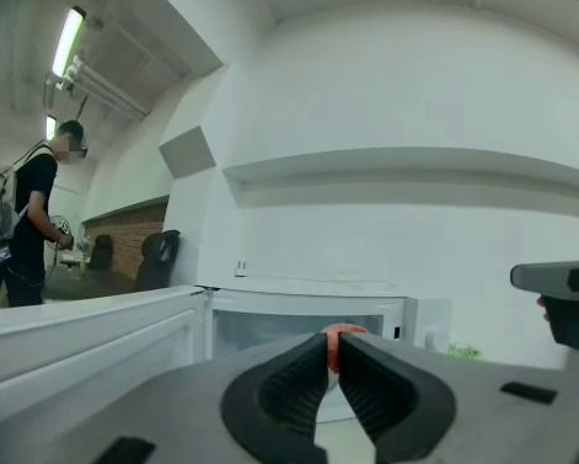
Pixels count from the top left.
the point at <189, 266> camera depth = 0.847 metres
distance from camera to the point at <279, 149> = 0.760 metres
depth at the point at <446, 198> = 0.549 metres
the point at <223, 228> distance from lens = 0.941 metres
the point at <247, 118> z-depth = 0.916 metres
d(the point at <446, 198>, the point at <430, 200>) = 0.066 metres
